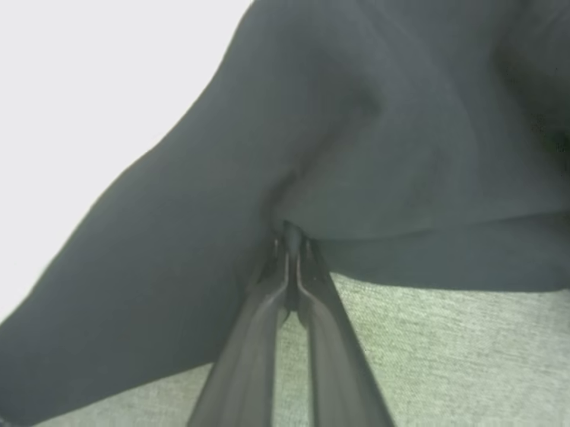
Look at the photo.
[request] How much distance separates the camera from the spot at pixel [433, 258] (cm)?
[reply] 9.9
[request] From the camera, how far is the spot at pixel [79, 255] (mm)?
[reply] 92
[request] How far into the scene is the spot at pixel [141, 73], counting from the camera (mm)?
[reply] 86
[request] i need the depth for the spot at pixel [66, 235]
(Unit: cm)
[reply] 9.0
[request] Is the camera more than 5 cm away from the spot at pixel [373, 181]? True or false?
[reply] true
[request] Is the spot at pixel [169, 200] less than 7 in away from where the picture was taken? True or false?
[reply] true
